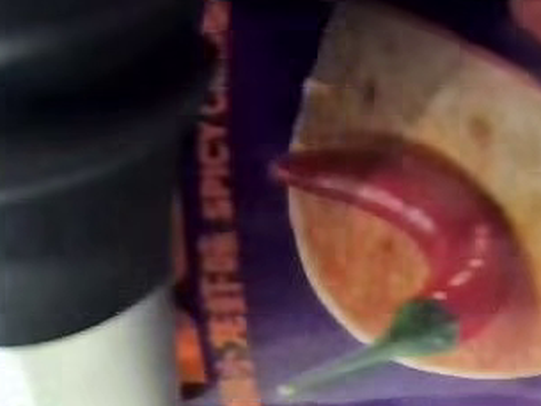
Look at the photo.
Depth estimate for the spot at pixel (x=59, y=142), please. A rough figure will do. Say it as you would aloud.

Forty-nine millimetres.

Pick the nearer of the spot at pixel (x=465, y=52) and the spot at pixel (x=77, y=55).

The spot at pixel (x=77, y=55).

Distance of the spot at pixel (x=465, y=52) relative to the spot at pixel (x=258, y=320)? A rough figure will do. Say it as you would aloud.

Forty-seven millimetres.

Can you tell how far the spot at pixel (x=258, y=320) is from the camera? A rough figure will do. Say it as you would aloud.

Seventy-nine millimetres.

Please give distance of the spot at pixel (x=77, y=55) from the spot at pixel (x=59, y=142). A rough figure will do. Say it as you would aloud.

Eight millimetres.

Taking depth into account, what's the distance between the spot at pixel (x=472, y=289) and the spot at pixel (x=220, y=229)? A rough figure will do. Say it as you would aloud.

Thirty-five millimetres.

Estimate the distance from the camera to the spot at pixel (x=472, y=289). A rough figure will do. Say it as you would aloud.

Seventy-six millimetres.

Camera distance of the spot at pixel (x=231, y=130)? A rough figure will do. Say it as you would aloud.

Seventy-three millimetres.

